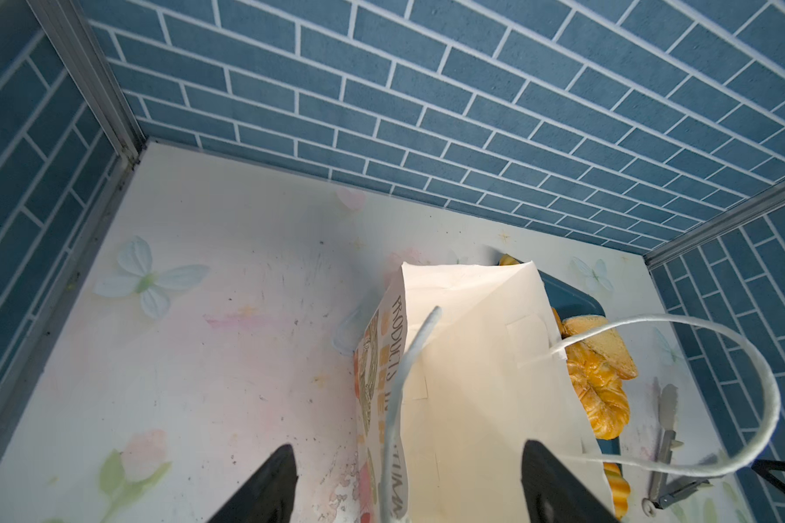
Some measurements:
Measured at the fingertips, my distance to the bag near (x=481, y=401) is 239 mm.
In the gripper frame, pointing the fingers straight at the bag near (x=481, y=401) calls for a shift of 81 mm to the right and 154 mm down.
